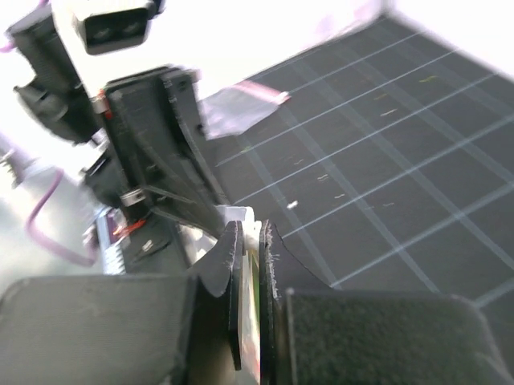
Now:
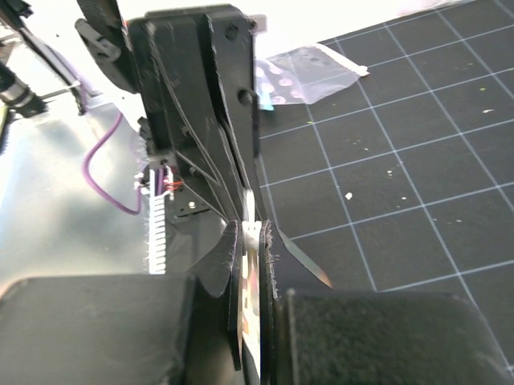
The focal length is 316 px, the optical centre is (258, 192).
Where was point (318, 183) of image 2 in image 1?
[264, 199]
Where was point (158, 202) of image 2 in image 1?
[112, 251]
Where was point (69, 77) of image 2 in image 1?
[3, 146]
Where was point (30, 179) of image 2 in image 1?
out of view
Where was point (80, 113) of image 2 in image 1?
[15, 184]
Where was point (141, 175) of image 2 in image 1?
[91, 228]
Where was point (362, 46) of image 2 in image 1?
[280, 76]
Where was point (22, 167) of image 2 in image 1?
out of view
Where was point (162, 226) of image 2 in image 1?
[123, 271]
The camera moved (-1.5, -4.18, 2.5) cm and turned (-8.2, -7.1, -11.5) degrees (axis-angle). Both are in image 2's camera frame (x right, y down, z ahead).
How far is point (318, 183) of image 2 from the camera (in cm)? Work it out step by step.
In image 1: (264, 199)
Lens distortion: small
Without the rotation = (264, 199) rotated by (8.2, 7.1, 11.5) degrees = (306, 159)
Parallax in y = 159 − 183 = -24 px
Pixels from centre = 159 − 192 = -33 px
Depth = (focal length × move down − pixels from centre × move ahead) / parallax = (316 × (-4.18) − (-33) × 2.5) / (-24) = (-1320.88 − (-82.5)) / (-24) = -1238.38 / (-24) = 51.6 cm
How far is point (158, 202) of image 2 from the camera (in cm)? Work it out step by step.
In image 1: (112, 251)
Lens distortion: small
Without the rotation = (112, 251) rotated by (8.2, 7.1, 11.5) degrees = (154, 179)
Parallax in y = 179 − 202 = -23 px
Pixels from centre = 179 − 192 = -13 px
Depth = (focal length × move down − pixels from centre × move ahead) / parallax = (316 × (-4.18) − (-13) × 2.5) / (-23) = (-1320.88 − (-32.5)) / (-23) = -1288.38 / (-23) = 56.0 cm
